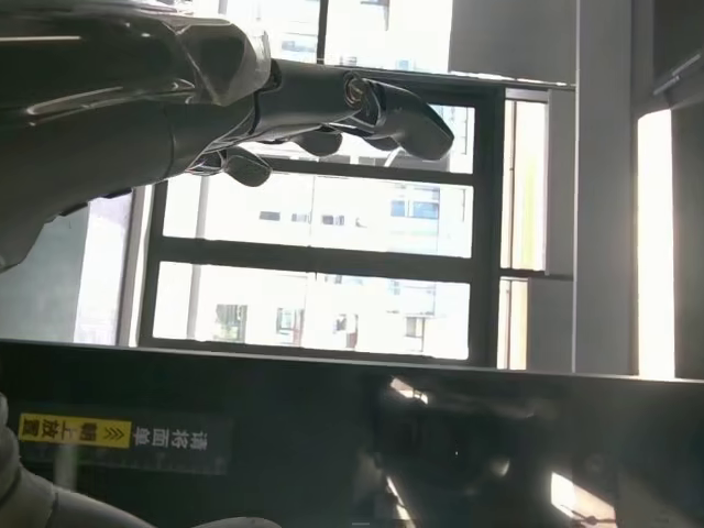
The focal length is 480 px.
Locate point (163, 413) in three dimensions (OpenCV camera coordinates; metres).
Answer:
(-0.151, 0.119, 0.372)

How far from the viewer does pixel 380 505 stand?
377mm

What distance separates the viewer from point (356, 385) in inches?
15.18

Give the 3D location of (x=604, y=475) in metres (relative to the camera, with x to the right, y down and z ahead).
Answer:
(0.198, 0.167, 0.383)

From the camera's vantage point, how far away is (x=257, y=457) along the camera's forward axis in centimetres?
37.4

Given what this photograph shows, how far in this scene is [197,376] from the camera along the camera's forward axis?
37.6 centimetres

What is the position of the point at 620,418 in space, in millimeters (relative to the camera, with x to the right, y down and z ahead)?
(214, 124, 389)

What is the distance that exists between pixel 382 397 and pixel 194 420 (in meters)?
0.152

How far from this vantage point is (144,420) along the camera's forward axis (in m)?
0.370

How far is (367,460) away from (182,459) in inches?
5.83

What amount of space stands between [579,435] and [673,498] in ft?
0.282

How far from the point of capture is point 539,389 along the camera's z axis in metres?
0.390

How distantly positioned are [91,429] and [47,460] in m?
0.042

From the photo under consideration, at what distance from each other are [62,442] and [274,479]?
172 mm

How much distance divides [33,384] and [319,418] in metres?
0.232

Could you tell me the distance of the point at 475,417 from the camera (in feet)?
1.267

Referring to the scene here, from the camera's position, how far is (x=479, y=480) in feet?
1.249

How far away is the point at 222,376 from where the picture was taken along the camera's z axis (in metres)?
0.378
